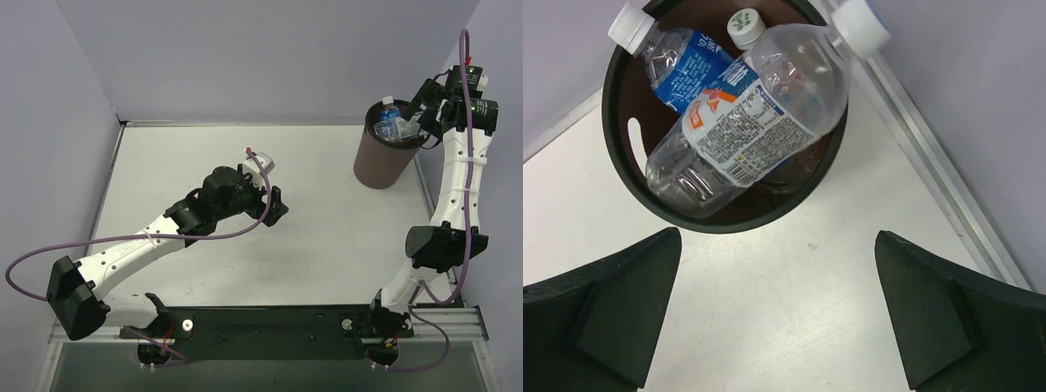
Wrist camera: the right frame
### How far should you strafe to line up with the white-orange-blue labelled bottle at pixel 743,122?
Left 2.0 centimetres

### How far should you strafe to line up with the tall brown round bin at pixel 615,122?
Left 13.1 centimetres

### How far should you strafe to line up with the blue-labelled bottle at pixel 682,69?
Left 7.0 centimetres

